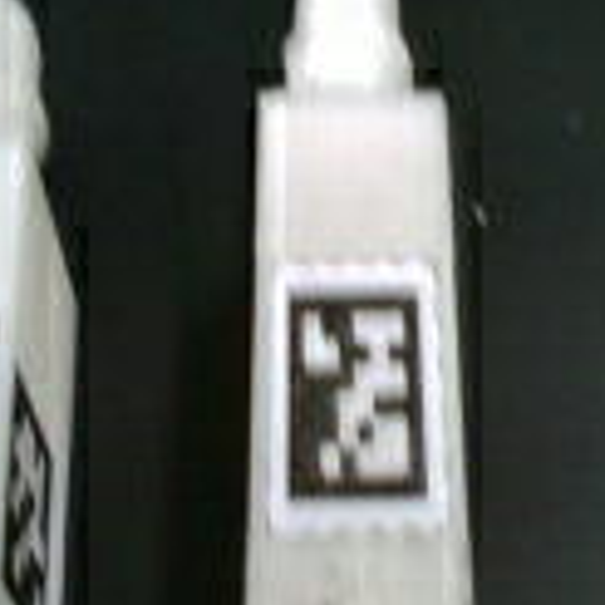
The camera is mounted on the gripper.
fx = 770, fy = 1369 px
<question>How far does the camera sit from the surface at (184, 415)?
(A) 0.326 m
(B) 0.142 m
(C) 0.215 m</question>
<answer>(B) 0.142 m</answer>
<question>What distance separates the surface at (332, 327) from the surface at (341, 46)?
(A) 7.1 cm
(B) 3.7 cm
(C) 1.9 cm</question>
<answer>(B) 3.7 cm</answer>
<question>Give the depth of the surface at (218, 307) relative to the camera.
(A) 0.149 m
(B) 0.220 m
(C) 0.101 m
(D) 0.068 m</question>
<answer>(A) 0.149 m</answer>
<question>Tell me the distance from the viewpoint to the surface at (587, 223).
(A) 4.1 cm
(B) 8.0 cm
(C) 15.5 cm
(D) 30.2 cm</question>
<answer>(C) 15.5 cm</answer>
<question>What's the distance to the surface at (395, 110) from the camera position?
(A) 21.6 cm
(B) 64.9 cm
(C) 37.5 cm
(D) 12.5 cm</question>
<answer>(D) 12.5 cm</answer>
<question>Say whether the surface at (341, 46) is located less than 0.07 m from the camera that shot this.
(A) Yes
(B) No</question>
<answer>(B) No</answer>
